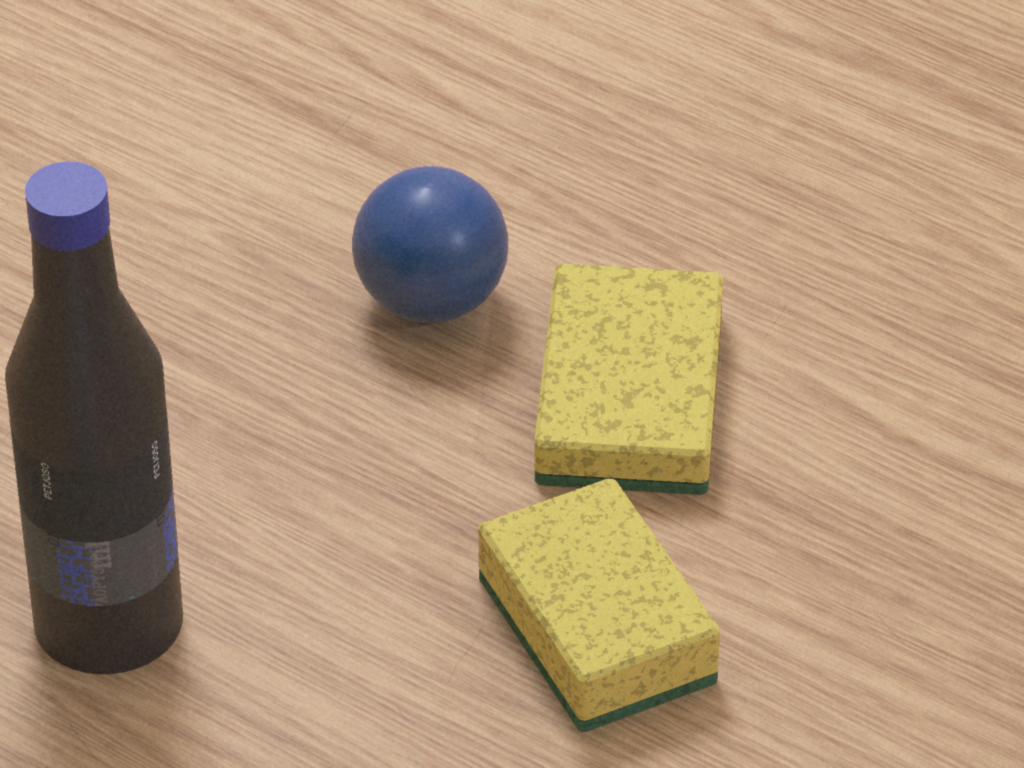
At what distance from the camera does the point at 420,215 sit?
73.18 inches

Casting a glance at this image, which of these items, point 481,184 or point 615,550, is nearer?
point 615,550

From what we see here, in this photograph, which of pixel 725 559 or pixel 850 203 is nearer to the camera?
pixel 725 559

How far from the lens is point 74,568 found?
1718 millimetres

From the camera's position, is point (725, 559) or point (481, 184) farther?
point (481, 184)

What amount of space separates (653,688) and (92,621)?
0.725 feet

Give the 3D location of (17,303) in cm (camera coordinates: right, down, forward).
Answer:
(-21.3, -3.5, 191.4)

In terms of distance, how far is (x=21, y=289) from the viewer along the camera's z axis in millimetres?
1920

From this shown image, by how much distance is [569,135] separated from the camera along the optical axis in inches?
78.39

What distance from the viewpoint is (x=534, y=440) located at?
1.820m

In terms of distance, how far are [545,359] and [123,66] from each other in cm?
29.1

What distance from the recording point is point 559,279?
6.187 ft

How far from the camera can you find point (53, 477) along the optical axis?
1.685 m

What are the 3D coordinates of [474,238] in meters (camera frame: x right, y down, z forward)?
(-0.016, -0.061, 1.863)

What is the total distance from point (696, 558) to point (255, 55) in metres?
0.371

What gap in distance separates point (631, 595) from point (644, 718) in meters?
0.048

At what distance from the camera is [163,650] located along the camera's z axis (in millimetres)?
1766

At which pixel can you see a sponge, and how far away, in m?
(629,379), 1.842 m
